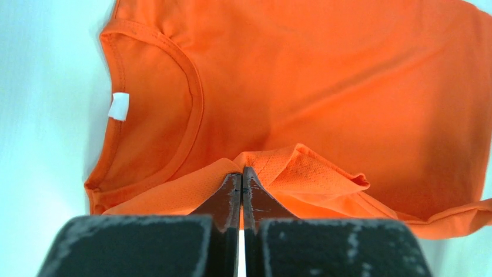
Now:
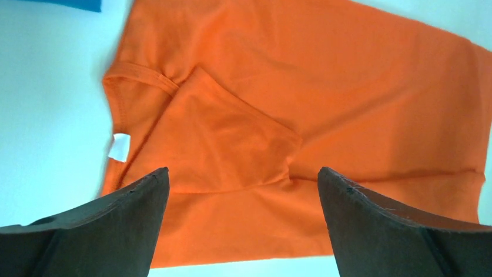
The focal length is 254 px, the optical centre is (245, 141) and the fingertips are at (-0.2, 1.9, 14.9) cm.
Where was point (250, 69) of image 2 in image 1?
[248, 30]
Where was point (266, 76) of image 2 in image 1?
[264, 38]
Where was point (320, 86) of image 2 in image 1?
[319, 50]
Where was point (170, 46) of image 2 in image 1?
[168, 2]
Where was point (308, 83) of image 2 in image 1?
[308, 47]
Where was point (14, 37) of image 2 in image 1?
out of view
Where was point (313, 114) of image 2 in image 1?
[312, 79]
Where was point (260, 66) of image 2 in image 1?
[258, 27]
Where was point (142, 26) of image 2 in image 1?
out of view
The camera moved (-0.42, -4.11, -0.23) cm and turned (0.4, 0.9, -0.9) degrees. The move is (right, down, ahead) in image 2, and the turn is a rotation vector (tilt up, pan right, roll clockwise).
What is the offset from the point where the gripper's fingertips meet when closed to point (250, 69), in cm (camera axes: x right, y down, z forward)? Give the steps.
Same point in image 1: (248, 30)
Lens distortion: small
Without the rotation = (248, 30) rotated by (-0.4, -0.9, 0.9) degrees = (246, 32)
Disparity in y = 32 - 69 = -37 px
Pixels from centre = 32 - 141 = -109 px
Depth = (focal length * move down - pixels from centre * move ahead) / disparity = (254 * (-4.11) - (-109) * (-0.23)) / (-37) = (-1043.94 - 25.07) / (-37) = -1069.01 / (-37) = 28.9 cm
Right of the camera = (x - centre x) * depth / focal length = (250 - 245) * 28.9 / 254 = 0.6 cm
Down from the camera = (y - centre y) * depth / focal length = (69 - 141) * 28.9 / 254 = -8.2 cm
From the fingertips = (right, down, depth) - fingertips = (0.6, -8.2, 28.9) - (-0.2, 1.9, 14.9) = (0.8, -10.1, 14.0) cm
If I closed now, would that point be between the fingertips? no
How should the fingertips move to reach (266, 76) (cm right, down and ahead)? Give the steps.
Same point in image 1: (264, 38)
Lens distortion: small
Without the rotation = (264, 38) rotated by (-0.4, -0.9, 0.9) degrees = (262, 40)
Disparity in y = 40 - 76 = -36 px
Pixels from centre = 40 - 141 = -101 px
Depth = (focal length * move down - pixels from centre * move ahead) / disparity = (254 * (-4.11) - (-101) * (-0.23)) / (-36) = (-1043.94 - 23.23) / (-36) = -1067.17 / (-36) = 29.6 cm
Right of the camera = (x - centre x) * depth / focal length = (266 - 245) * 29.6 / 254 = 2.4 cm
Down from the camera = (y - centre y) * depth / focal length = (76 - 141) * 29.6 / 254 = -7.6 cm
From the fingertips = (right, down, depth) - fingertips = (2.4, -7.6, 29.6) - (-0.2, 1.9, 14.9) = (2.6, -9.5, 14.7) cm
If I closed now, would that point be between the fingertips? no
